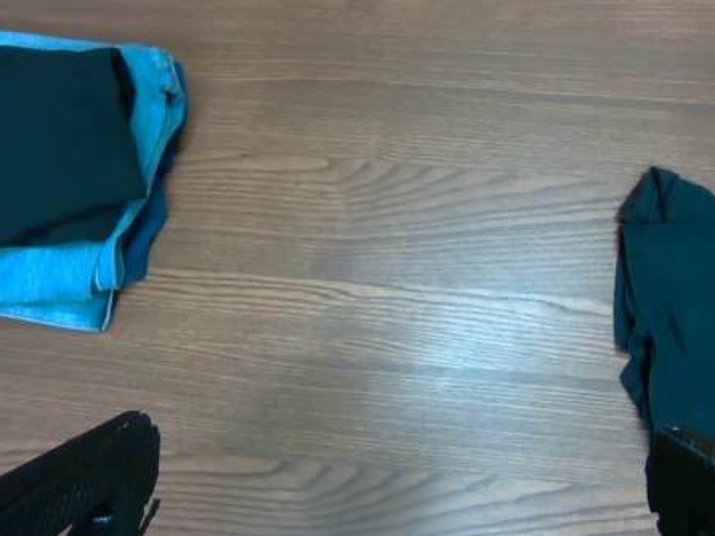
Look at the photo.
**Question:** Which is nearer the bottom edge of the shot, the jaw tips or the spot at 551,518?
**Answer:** The spot at 551,518

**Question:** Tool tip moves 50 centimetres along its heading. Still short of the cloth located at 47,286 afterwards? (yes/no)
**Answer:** No

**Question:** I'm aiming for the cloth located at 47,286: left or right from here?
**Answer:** Left

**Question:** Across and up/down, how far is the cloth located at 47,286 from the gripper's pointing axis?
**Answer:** Left 29.4 centimetres / down 13.4 centimetres

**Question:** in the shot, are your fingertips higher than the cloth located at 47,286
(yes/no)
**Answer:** No

